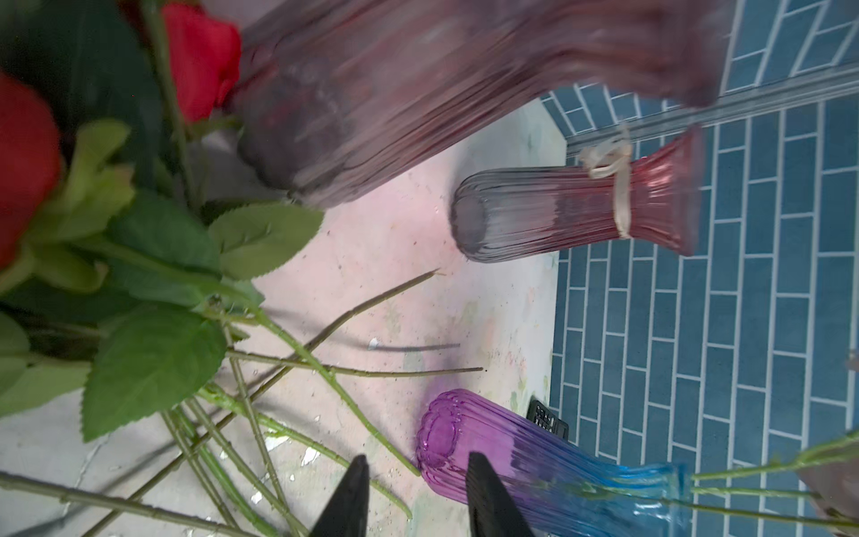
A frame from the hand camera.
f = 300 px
If the gripper were directly over the stem at (78, 495) but should be over the vase at (583, 496), which way should it shift to correct the error, left or right? -> Right
Towing the vase at (583, 496) and the stem at (78, 495) away from the lens together, is the stem at (78, 495) the trailing one? -> Yes
Seen from the camera, which direction should I sweep my arm to get from the stem at (78, 495) over to the vase at (583, 496): right or left? -> Right
Which fits the blank to make this false, farther from or closer to: 'the vase at (583, 496) is ___ the camera than the stem at (78, 495)'? -> Closer to
